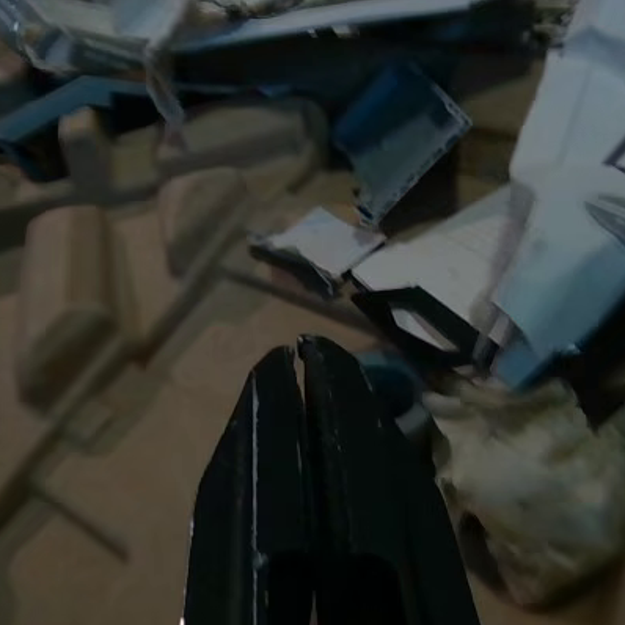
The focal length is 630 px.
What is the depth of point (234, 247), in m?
0.24
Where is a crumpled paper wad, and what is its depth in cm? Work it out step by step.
Pixel: (514, 481)
Edges: (536, 390), (536, 606)
Span in pixels = 606 - 390 = 216 px
Physical span ≈ 4.5 cm
Distance = focal length · physical span / span in pixels = 630 · 4.5 / 216 = 13.1 cm
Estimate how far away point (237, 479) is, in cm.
7.3
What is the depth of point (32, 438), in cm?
18.5
